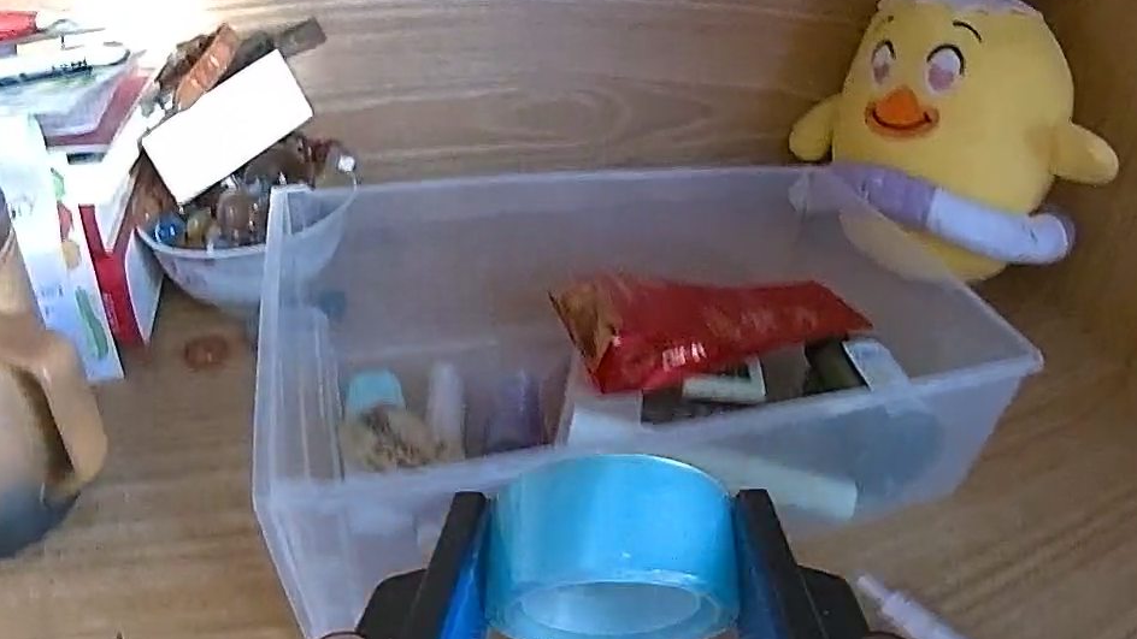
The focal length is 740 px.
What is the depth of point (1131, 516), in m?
0.274
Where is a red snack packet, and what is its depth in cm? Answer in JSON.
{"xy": [644, 333], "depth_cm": 27.9}
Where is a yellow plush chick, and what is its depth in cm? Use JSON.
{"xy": [952, 126], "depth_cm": 34.8}
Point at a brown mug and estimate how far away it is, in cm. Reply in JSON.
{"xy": [15, 463], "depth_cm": 18.0}
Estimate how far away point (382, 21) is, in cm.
34.4
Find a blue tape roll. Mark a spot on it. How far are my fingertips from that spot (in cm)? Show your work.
Where the fingertips would meet: at (612, 520), depth: about 13.1 cm
Blue tape roll: at (611, 556), depth: about 9.4 cm
Forward = object depth - fingertip depth = 9.4 - 13.1 = -3.7 cm
Right of the fingertips: about 0.0 cm
Down from the fingertips: about -0.5 cm
Total distance = sqrt(forward^2 + right^2 + down^2) = sqrt((-3.7)^2 + 0.0^2 + (-0.5)^2) = 3.7 cm
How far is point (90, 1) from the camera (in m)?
0.272
